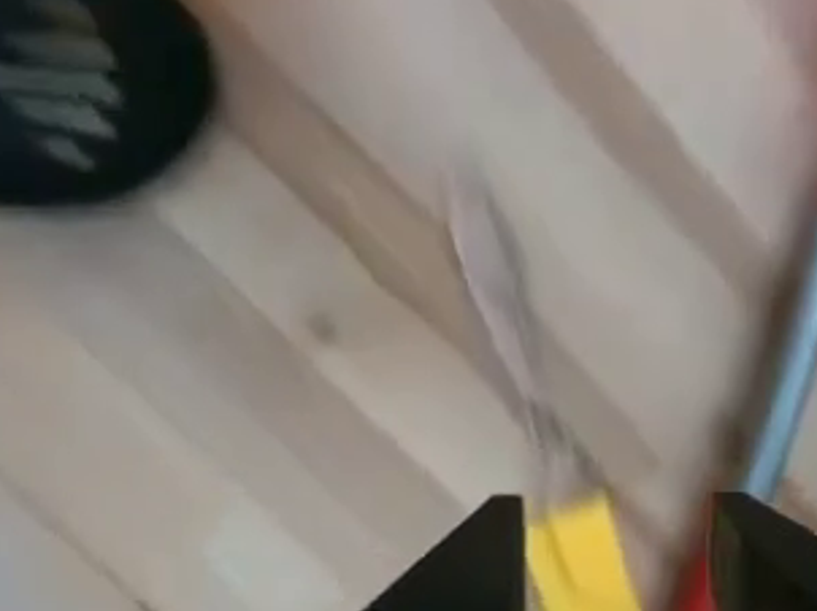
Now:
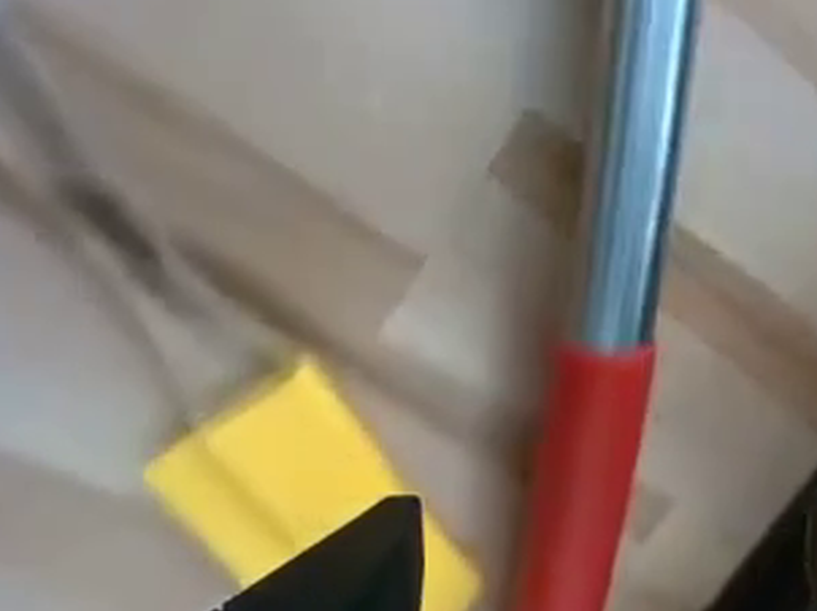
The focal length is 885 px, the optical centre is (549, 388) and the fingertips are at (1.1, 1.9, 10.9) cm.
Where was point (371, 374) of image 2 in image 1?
[624, 510]
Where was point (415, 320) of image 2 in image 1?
[647, 489]
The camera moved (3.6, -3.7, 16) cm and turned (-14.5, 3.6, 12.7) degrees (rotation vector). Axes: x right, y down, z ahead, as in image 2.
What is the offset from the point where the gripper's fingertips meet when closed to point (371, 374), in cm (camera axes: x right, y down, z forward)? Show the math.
Match in image 1: (624, 510)
Lens distortion: small
Corrected for the turn = (624, 510) rotated by (14.5, -3.6, -12.7) degrees = (568, 273)
Shift in x = 568 − 371 = 197 px
Pixels from centre = 568 − 549 = 19 px
Depth = (focal length × move right − pixels from centre × move ahead) ÷ shift = (885 × 3.6 − 19 × 16) ÷ 197 = (3186 − 304) ÷ 197 = 2882 ÷ 197 = 14.6 cm
Right of the camera = (x − centre x) × depth ÷ focal length = (371 − 549) × 14.6 ÷ 885 = -2.9 cm
Down from the camera = (y − centre y) × depth ÷ focal length = (374 − 388) × 14.6 ÷ 885 = -0.2 cm
Offset = (right, down, depth) − fingertips = (-2.9, -0.2, 14.6) − (1.1, 1.9, 10.9) = (-4.0, -2.1, 3.7) cm
Between the fingers? no
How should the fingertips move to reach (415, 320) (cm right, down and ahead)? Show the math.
Match in image 1: (647, 489)
Lens distortion: small
Corrected for the turn = (647, 489) rotated by (14.5, -3.6, -12.7) degrees = (587, 248)
Shift in x = 587 − 415 = 172 px
Pixels from centre = 587 − 549 = 38 px
Depth = (focal length × move right − pixels from centre × move ahead) ÷ shift = (885 × 3.6 − 38 × 16) ÷ 172 = (3186 − 608) ÷ 172 = 2578 ÷ 172 = 15.0 cm
Right of the camera = (x − centre x) × depth ÷ focal length = (415 − 549) × 15.0 ÷ 885 = -2.3 cm
Down from the camera = (y − centre y) × depth ÷ focal length = (320 − 388) × 15.0 ÷ 885 = -1.2 cm
Offset = (right, down, depth) − fingertips = (-2.3, -1.2, 15.0) − (1.1, 1.9, 10.9) = (-3.4, -3.1, 4.1) cm
Between the fingers? no
